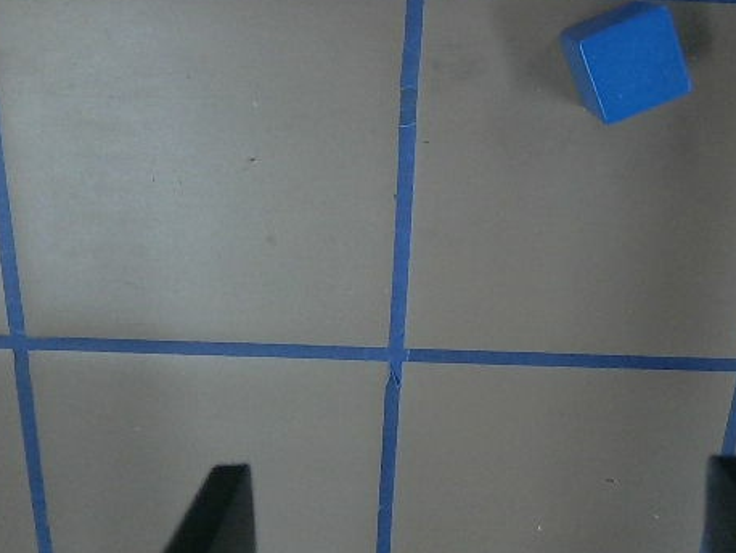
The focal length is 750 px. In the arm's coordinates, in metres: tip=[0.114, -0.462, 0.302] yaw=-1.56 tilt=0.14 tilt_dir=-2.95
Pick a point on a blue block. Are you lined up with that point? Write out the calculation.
Blue block: pixel (625, 55)
Going straight down, the gripper lands at: (426, 179)
Gap right in the image: about 0.103 m
Gap up in the image: about 0.075 m
Image right, in the arm's axes = (cos(yaw), sin(yaw)) = (cos(-1.56), sin(-1.56)) = (0.011, -1.000)
Image up, in the arm's axes = (-sin(yaw), cos(yaw)) = (1.000, 0.011)
Move = gap right * image right + gap up * image up = 0.103 * (0.011, -1.000) + 0.075 * (1.000, 0.011) = (0.076, -0.102) m
Target = tip + move = (0.114, -0.462) + (0.076, -0.102) = (0.190, -0.564) m
Distance to move = sqrt(0.076^2 + (-0.102)^2) = 0.127 m
Lined up (within 0.02 m)? 0.127 >= 0.02, so no
